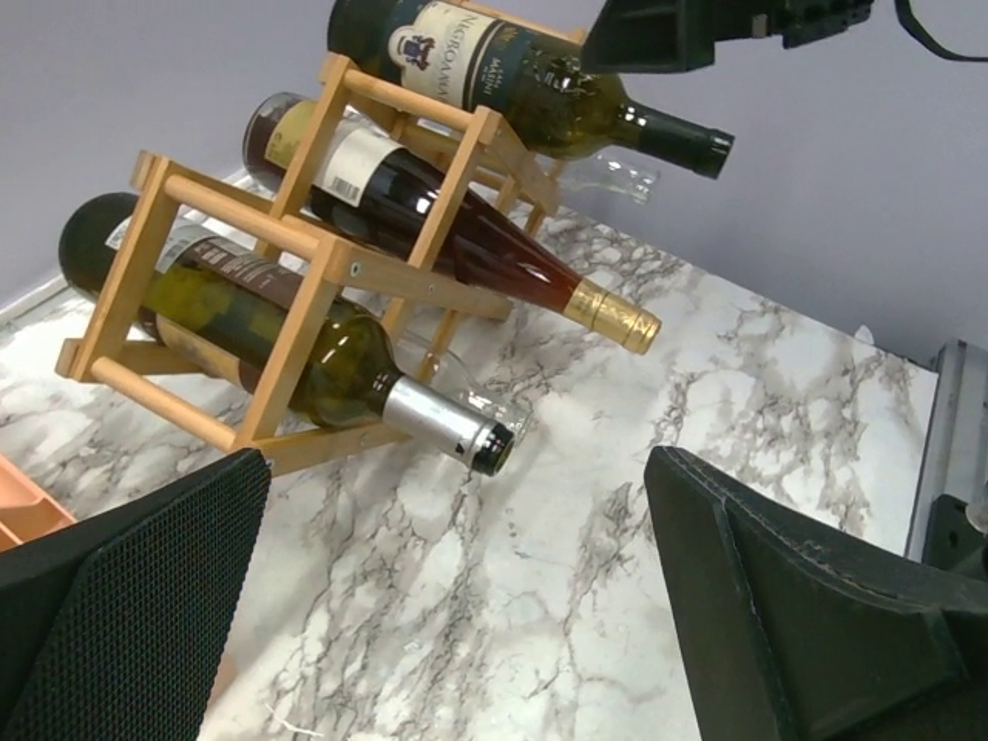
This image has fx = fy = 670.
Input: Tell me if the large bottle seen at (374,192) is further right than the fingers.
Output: no
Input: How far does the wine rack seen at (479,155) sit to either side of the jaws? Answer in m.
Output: right: 0.004 m
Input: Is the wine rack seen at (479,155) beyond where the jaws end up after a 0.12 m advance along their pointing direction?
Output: yes
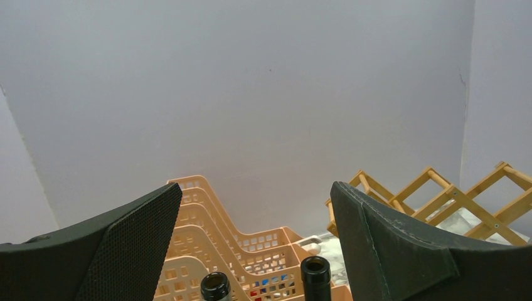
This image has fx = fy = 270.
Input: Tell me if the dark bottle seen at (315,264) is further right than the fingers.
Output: yes
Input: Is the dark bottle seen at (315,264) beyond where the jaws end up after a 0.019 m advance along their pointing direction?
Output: no
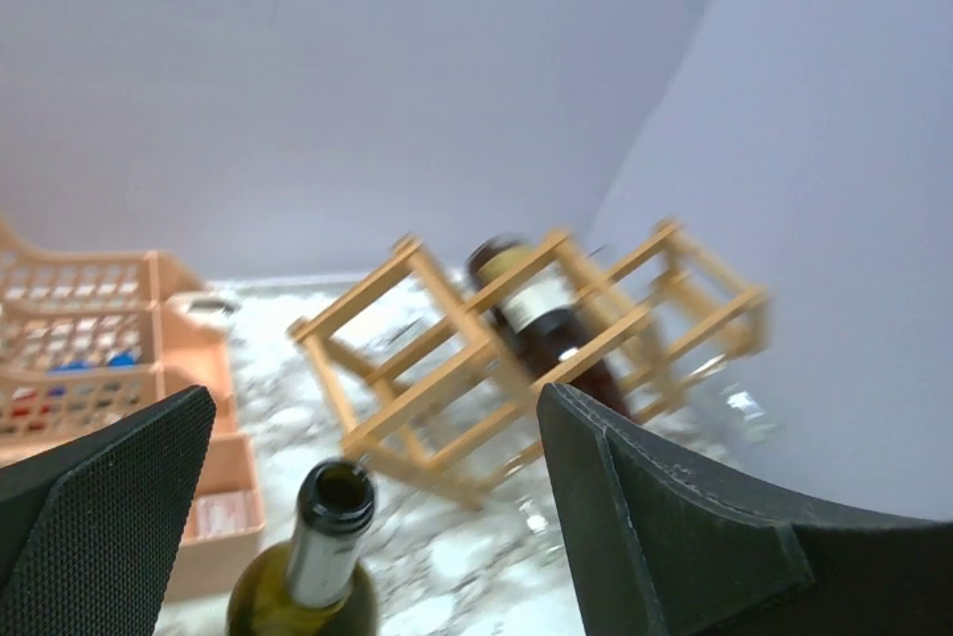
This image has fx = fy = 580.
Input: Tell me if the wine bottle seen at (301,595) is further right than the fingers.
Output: no
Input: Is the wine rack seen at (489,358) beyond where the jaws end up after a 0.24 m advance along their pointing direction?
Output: no
